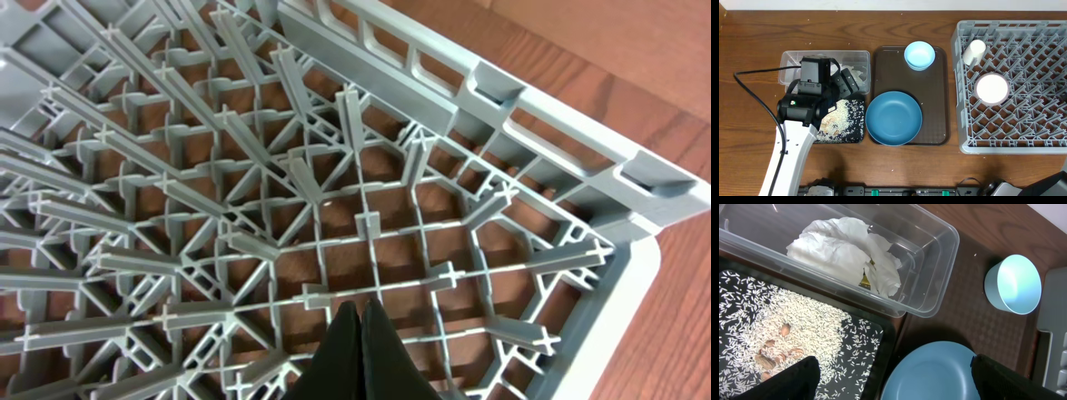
1. Left or right: where is the yellow-green wrapper @ x=867, y=277 relative to the jaws?
left
2. Along the gripper's forward direction, how far do the fingertips have left to the yellow-green wrapper @ x=867, y=277? (in meters) A rough figure will do. Just the number.
0.16
